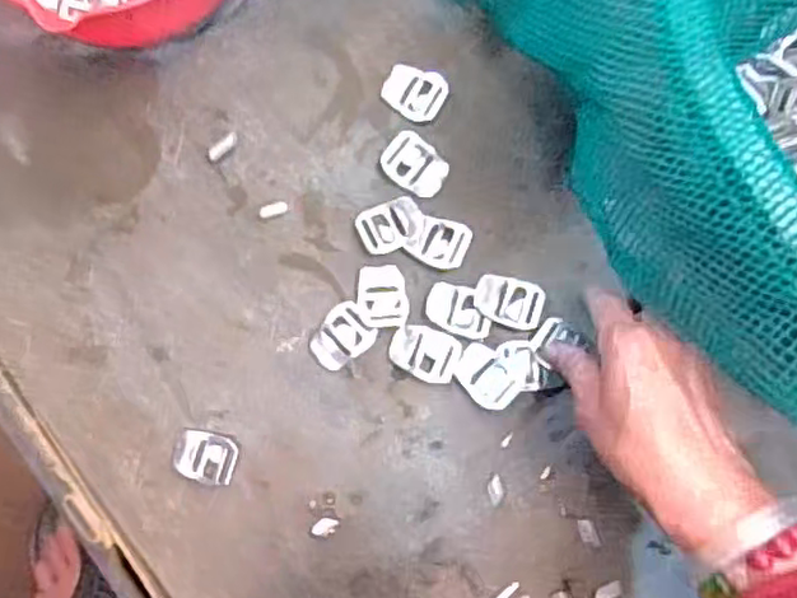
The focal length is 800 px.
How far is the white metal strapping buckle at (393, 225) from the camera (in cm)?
47.7
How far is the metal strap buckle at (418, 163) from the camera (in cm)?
48.1
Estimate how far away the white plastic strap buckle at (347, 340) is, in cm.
47.2
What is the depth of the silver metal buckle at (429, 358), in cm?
46.4
